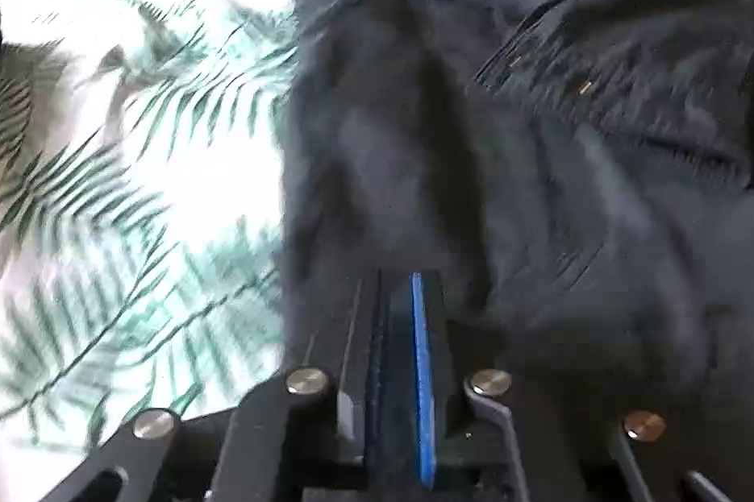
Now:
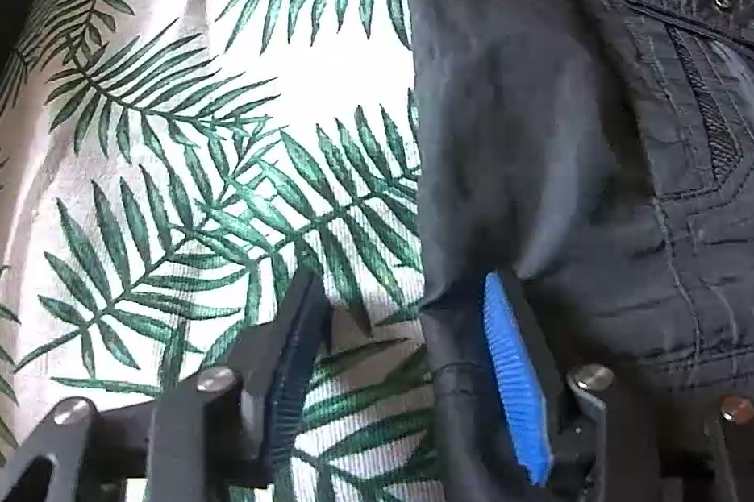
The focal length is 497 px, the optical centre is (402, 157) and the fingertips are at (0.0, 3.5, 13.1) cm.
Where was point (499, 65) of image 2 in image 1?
[349, 186]
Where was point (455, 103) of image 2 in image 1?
[302, 220]
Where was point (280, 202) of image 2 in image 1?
[174, 298]
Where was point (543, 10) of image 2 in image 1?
[405, 119]
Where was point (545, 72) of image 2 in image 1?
[394, 187]
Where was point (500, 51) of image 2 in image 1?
[351, 172]
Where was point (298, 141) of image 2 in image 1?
[190, 247]
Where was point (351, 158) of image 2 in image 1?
[229, 261]
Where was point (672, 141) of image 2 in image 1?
[512, 242]
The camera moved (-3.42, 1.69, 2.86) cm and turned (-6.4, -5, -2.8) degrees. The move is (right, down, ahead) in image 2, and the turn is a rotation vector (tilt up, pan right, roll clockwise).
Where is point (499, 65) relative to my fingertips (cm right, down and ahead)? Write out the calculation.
In image 1: (349, 186)
Lens distortion: small
With the camera's turn undone = (349, 186) rotated by (6.4, 5, 2.8) degrees = (393, 129)
Shift in x = 393 − 499 = -106 px
Pixels from centre = 393 − 402 = -9 px
Depth = (focal length × move right − pixels from centre × move ahead) / shift = (497 × (-3.42) − (-9) × 2.86) / (-106) = (-1699.74 − (-25.74)) / (-106) = -1674 / (-106) = 15.8 cm
Right of the camera = (x − centre x) × depth / focal length = (499 − 402) × 15.8 / 497 = 3.1 cm
Down from the camera = (y − centre y) × depth / focal length = (65 − 157) × 15.8 / 497 = -2.9 cm
From the fingertips = (right, down, depth) − fingertips = (3.1, -2.9, 15.8) − (0.0, 3.5, 13.1) = (3.1, -6.4, 2.7) cm
Between the fingers? no
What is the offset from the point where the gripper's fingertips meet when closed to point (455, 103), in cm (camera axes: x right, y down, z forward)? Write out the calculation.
In image 1: (302, 220)
Lens distortion: small
With the camera's turn undone = (302, 220) rotated by (6.4, 5, 2.8) degrees = (346, 160)
Shift in x = 346 − 455 = -109 px
Pixels from centre = 346 − 402 = -56 px
Depth = (focal length × move right − pixels from centre × move ahead) / shift = (497 × (-3.42) − (-56) × 2.86) / (-109) = (-1699.74 − (-160.16)) / (-109) = -1539.58 / (-109) = 14.1 cm
Right of the camera = (x − centre x) × depth / focal length = (455 − 402) × 14.1 / 497 = 1.5 cm
Down from the camera = (y − centre y) × depth / focal length = (103 − 157) × 14.1 / 497 = -1.5 cm
From the fingertips = (right, down, depth) − fingertips = (1.5, -1.5, 14.1) − (0.0, 3.5, 13.1) = (1.5, -5.0, 1.0) cm
Between the fingers? no
